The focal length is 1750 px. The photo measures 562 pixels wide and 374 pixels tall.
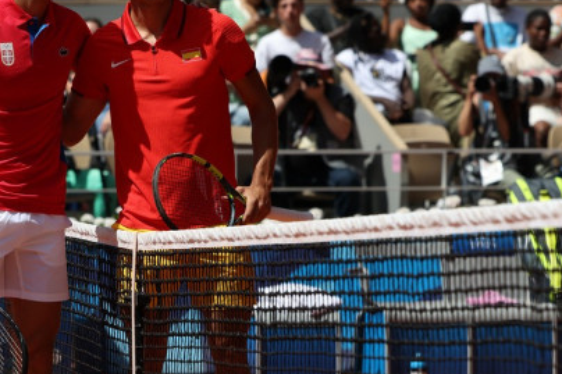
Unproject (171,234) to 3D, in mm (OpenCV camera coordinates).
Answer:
(-408, 176, 6539)

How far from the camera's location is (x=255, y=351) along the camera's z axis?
695 cm

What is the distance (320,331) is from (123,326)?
3.78m

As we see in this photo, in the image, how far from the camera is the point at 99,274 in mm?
7290

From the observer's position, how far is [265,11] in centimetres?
1605

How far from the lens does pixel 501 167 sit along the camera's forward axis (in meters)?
14.1

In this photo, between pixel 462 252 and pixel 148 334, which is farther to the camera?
pixel 148 334

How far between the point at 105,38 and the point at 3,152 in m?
0.64

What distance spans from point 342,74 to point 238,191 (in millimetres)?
8343

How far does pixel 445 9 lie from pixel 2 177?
9.59 metres

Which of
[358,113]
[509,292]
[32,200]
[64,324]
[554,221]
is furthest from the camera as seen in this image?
[358,113]

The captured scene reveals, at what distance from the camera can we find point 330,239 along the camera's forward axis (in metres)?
5.70

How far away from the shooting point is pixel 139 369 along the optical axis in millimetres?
6856

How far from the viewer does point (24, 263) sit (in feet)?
22.1

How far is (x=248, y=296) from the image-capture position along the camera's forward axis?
21.6ft

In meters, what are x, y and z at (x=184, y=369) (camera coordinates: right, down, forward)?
(-0.40, 0.75, 7.18)

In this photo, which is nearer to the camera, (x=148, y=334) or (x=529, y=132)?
(x=148, y=334)

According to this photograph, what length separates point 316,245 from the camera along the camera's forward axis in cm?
593

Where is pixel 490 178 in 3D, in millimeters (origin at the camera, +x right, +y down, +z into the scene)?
(1681, -66, 14169)

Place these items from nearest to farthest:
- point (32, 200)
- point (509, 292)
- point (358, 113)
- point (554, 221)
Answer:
point (554, 221)
point (509, 292)
point (32, 200)
point (358, 113)

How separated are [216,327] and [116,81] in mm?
1043

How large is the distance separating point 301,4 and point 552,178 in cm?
287

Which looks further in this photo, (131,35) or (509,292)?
(131,35)
